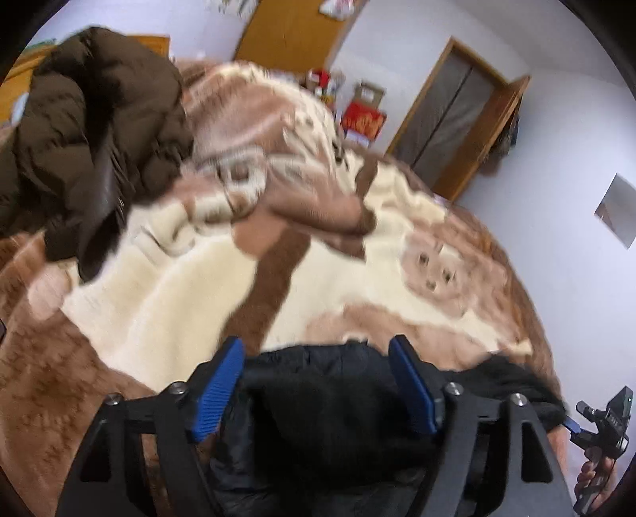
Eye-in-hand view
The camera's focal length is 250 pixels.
What is the depth value of the wood-framed door at <453, 119>?
Options: 2173 mm | 4426 mm | 9015 mm
Answer:
2173 mm
Quick check: how far is the spot at pixel <454, 105> from the wood-framed door at <453, 119>?
Options: 86 mm | 126 mm | 184 mm | 269 mm
Answer:
184 mm
If you measured straight from the plush blanket at <167, 302> to the spot at pixel <481, 105> with a ruler, what would you get?
Options: 1884 mm | 3482 mm
Answer:
3482 mm
Is the spot at pixel <327, 245> set back farther from the camera than the plush blanket at <167, 302>?
Options: No | Yes
Answer:
Yes
Which is the more distant of the spot at pixel <454, 105> and the spot at pixel <357, 144>?
Options: the spot at pixel <357, 144> | the spot at pixel <454, 105>
Answer:
the spot at pixel <454, 105>
